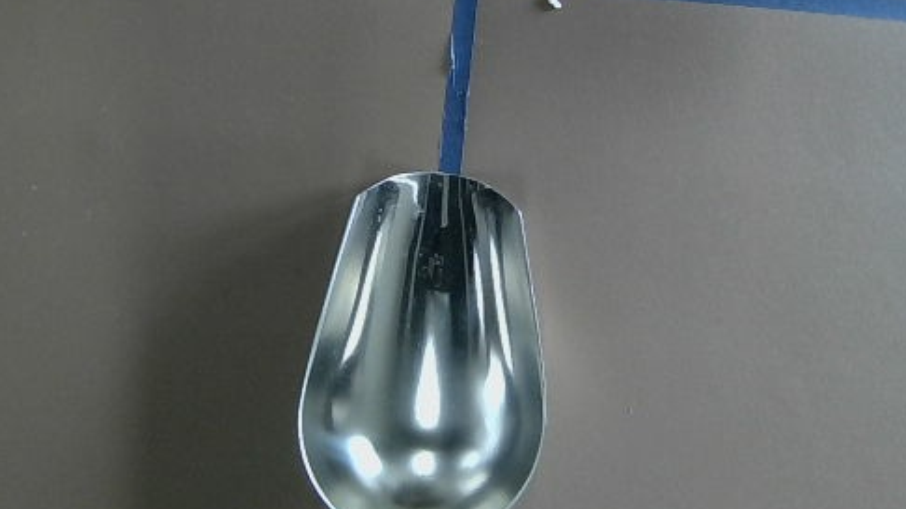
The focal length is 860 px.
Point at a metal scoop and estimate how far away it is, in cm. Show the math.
Location: (422, 399)
Opposite edges: (306, 379), (541, 437)
Apparent size = sqrt((541 - 306)**2 + (437 - 379)**2) = 242 px
Real size ~ 9.7 cm
Depth = focal length * real size / apparent size = 860 * 9.7 / 242 = 34.5 cm
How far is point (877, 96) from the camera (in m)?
0.375
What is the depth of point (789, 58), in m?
0.375
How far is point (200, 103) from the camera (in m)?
0.376
